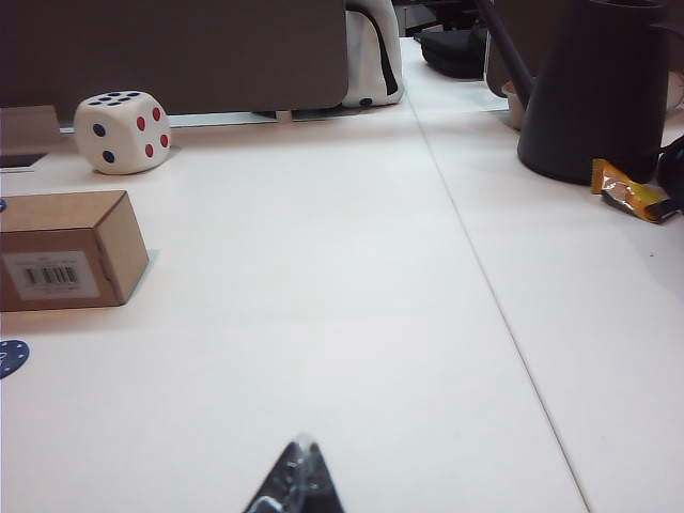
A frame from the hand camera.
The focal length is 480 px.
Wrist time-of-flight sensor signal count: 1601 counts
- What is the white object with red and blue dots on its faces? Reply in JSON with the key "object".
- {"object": "die"}
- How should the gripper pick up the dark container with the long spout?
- By its handle, keeping it upright
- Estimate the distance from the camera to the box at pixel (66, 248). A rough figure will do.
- ~14 inches
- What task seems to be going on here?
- The robot seems to be getting ready to pick up something from the white table.
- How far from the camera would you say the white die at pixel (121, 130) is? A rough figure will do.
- ~22 inches
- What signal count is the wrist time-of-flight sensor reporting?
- 1601 counts
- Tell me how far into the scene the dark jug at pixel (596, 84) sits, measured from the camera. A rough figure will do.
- ~19 inches
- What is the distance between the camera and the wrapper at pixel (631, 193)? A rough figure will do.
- ~18 inches
